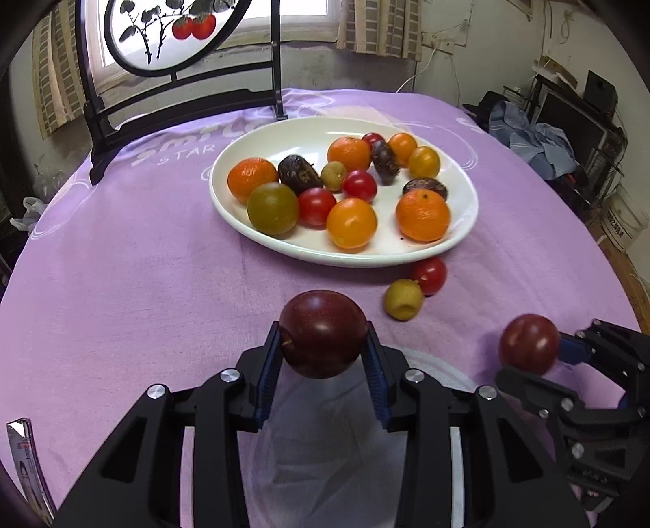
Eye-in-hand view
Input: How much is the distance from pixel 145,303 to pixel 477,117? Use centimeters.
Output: My estimate is 133.3 centimeters.
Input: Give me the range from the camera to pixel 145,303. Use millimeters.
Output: Estimated at 155 millimeters.
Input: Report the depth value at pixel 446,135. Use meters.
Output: It's roughly 0.340 meters from the lens.
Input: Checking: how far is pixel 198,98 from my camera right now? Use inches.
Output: About 12.3 inches from the camera.
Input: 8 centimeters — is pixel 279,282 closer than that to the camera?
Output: No.
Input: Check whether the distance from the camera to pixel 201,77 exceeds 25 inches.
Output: No.
